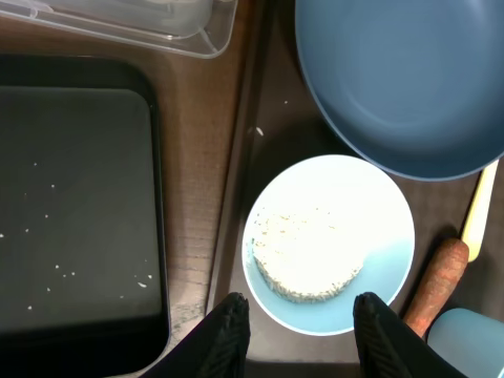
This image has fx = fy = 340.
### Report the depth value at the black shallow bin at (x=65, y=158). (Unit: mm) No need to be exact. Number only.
219

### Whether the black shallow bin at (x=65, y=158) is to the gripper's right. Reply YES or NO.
NO

